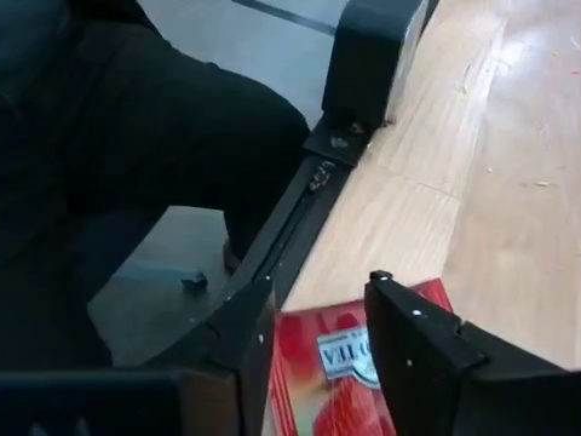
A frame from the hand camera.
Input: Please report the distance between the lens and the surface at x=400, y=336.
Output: 3.2 in.
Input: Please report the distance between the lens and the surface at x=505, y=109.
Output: 7.9 in.
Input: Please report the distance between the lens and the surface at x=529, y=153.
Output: 7.2 in.
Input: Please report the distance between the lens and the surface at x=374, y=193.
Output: 6.3 in.
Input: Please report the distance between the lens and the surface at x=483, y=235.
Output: 6.1 in.
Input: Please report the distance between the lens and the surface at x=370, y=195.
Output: 6.3 in.
